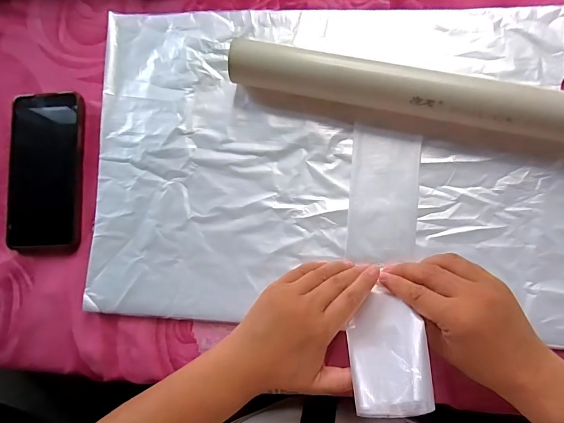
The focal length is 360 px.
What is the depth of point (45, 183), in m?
0.363
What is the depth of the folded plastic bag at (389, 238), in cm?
30.1
